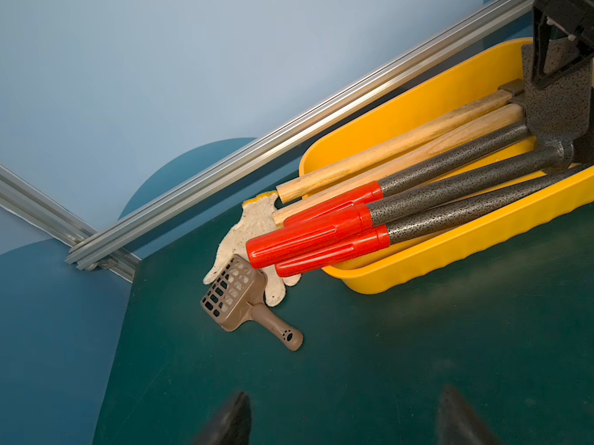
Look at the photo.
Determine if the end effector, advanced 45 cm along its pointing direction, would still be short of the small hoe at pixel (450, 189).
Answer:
no
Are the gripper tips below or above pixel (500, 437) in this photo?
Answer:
above
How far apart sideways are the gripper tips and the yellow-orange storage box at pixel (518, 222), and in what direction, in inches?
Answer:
6.5 in right
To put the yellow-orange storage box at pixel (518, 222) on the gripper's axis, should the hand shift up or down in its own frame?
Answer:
down
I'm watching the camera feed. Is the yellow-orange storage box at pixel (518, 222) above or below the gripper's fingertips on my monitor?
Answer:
above
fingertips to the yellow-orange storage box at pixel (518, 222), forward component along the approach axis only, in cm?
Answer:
approx. 18.3 cm
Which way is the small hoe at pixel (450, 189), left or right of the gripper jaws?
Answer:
right
